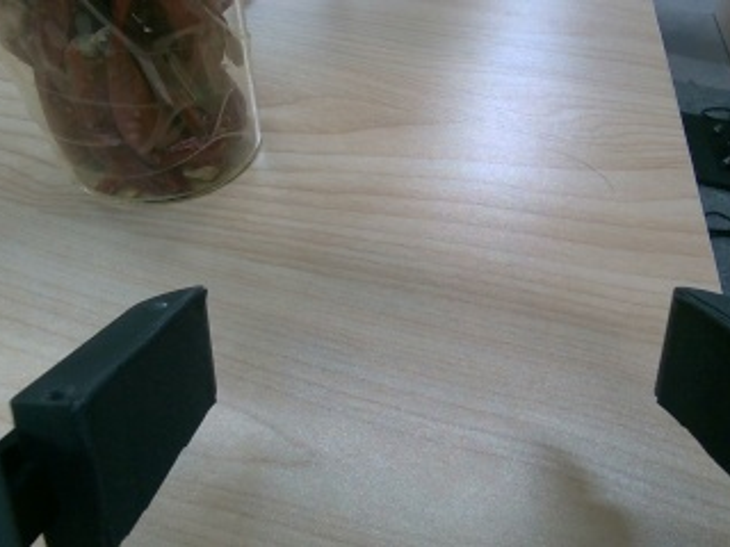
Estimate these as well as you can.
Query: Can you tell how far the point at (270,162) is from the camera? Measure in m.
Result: It's 0.171 metres away.
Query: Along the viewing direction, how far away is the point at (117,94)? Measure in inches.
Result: About 5.1 inches from the camera.
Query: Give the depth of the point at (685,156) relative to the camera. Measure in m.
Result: Maybe 0.180 metres.
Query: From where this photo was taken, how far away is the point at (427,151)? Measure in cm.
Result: Roughly 17.7 centimetres from the viewpoint.
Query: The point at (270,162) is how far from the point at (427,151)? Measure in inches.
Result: It's about 2.2 inches.
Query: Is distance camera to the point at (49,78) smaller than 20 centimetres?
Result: yes
